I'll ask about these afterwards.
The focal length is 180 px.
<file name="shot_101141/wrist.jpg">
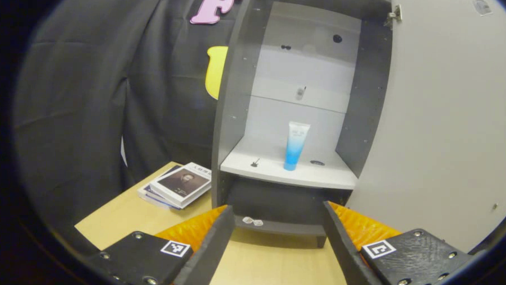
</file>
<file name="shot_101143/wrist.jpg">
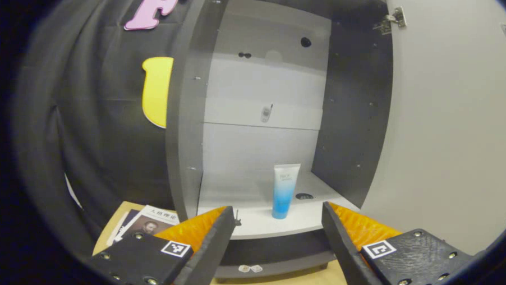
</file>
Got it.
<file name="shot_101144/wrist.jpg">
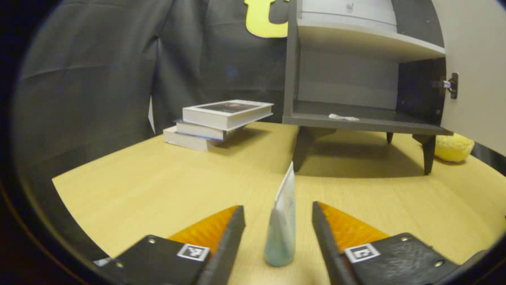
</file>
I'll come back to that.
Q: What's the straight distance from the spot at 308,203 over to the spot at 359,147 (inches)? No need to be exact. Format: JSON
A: {"result_in": 14}
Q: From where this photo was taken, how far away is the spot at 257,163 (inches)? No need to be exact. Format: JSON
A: {"result_in": 17}
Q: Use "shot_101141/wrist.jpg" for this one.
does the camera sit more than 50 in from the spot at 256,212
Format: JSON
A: {"result": false}
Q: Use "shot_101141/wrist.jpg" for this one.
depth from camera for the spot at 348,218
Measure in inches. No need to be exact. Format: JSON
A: {"result_in": 4}
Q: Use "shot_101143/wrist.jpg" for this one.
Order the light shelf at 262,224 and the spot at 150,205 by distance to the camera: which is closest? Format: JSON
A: {"result": "light shelf at 262,224"}
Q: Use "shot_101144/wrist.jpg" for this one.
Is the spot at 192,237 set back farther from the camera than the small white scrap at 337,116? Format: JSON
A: {"result": false}
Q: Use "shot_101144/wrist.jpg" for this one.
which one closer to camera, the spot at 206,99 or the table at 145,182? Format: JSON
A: {"result": "table at 145,182"}
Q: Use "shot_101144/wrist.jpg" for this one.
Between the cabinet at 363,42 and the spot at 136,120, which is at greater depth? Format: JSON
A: {"result": "spot at 136,120"}
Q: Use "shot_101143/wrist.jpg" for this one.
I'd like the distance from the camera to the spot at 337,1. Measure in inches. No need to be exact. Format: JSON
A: {"result_in": 12}
